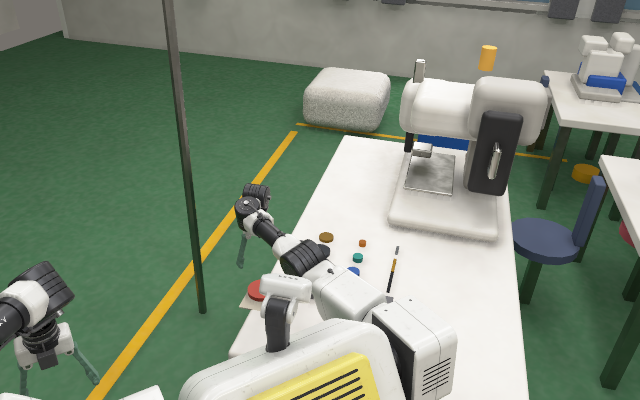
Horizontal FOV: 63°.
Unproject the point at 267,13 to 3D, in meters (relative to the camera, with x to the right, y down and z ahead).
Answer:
(-0.643, -2.284, 6.350)

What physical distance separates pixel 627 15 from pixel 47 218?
18.747 feet

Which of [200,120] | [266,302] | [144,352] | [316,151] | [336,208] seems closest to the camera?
[266,302]

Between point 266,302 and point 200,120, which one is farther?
point 200,120

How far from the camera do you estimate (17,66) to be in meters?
6.158

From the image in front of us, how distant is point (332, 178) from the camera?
2.548 meters

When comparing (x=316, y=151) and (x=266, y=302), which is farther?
(x=316, y=151)

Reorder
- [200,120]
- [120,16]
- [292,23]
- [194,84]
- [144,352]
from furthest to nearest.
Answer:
[120,16] > [292,23] > [194,84] > [200,120] > [144,352]

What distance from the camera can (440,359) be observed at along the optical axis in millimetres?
1060

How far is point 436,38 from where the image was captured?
19.677 ft

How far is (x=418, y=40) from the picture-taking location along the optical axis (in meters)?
6.060

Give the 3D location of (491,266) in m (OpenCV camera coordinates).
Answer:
(0.661, 0.256, 2.000)

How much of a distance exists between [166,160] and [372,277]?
2.829 meters

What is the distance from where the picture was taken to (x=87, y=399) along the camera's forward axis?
230.3 cm

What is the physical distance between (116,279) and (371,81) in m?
2.988

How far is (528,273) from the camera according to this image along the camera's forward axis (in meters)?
2.833

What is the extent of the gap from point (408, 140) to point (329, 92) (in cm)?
226.3

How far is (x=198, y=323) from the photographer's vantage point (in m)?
2.727

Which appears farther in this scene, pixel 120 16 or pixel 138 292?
pixel 120 16

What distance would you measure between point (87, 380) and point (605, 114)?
3.509 m

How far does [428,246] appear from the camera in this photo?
6.879 ft

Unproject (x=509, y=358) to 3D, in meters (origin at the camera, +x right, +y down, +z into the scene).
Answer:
(0.589, 0.493, 1.612)

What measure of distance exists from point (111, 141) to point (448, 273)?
3547 millimetres
